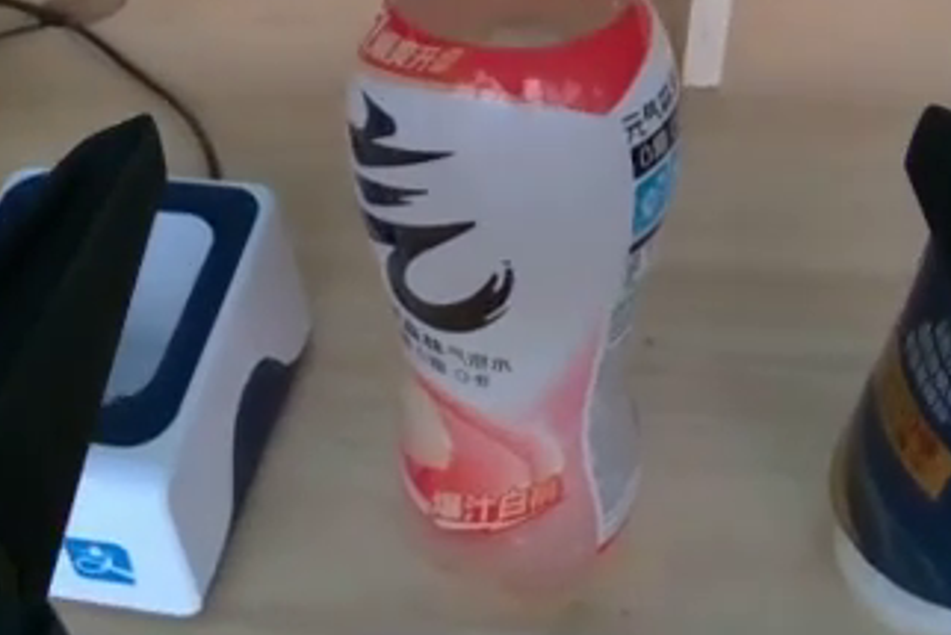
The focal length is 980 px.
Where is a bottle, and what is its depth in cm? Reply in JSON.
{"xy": [518, 81], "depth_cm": 16.3}
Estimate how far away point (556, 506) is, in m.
0.238
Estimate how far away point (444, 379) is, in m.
0.213
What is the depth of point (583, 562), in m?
0.257
